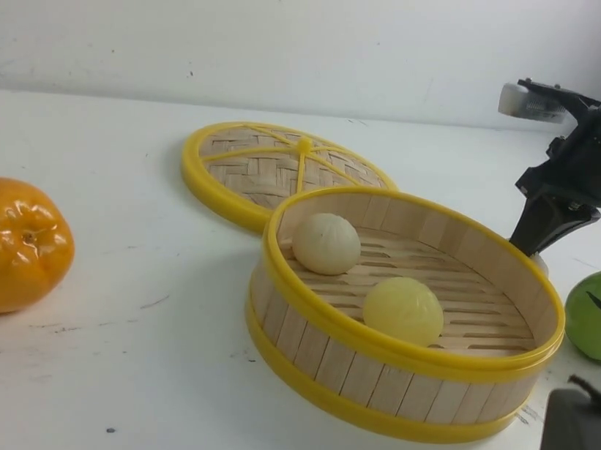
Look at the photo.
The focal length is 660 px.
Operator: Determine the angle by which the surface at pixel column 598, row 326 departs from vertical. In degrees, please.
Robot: 3
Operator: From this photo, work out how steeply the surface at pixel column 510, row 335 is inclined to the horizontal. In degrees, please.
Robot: 10
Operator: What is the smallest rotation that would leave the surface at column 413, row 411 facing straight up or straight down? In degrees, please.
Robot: 88
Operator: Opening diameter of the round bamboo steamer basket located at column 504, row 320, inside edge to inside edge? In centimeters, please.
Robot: 20
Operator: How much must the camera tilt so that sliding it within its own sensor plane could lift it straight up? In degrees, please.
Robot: 28
